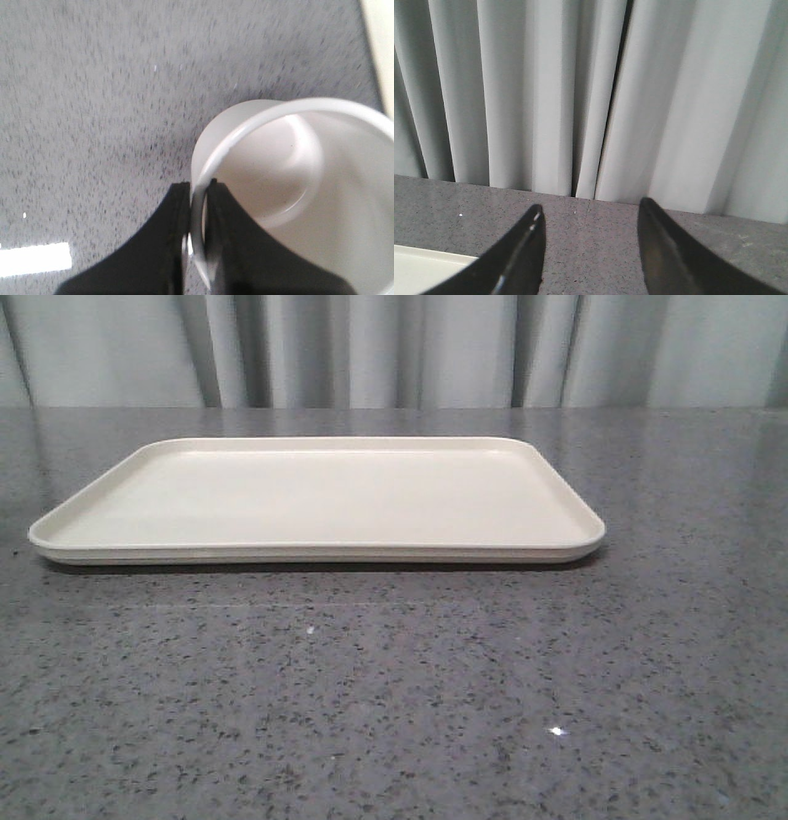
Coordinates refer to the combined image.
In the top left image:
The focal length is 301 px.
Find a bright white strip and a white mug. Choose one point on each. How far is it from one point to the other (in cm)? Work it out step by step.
Bright white strip: pixel (34, 260), depth ≈ 29.3 cm
White mug: pixel (296, 184), depth ≈ 20.0 cm
Difference across the image ≈ 23.9 cm
Depth difference = 29.3 − 20.0 = 9.3 cm
Distance = √(difference across the image² + depth difference²) = √(23.9² + 9.3²) = 25.6 cm
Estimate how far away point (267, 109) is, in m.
0.109
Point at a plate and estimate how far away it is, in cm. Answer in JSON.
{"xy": [378, 49], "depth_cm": 24.2}
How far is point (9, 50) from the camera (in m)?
0.317
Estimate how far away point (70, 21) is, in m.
0.305
